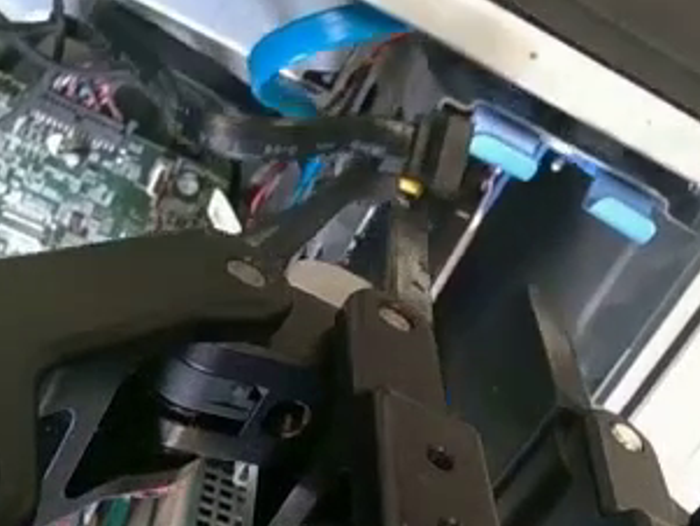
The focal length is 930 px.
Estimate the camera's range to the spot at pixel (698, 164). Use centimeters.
Approximately 18 cm
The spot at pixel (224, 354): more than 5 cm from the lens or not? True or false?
True
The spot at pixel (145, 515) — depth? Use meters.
Approximately 0.35 m
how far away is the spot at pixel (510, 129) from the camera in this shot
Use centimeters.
Approximately 19 cm
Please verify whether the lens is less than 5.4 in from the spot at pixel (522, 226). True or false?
False
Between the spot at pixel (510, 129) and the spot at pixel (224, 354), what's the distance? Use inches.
Approximately 4 in
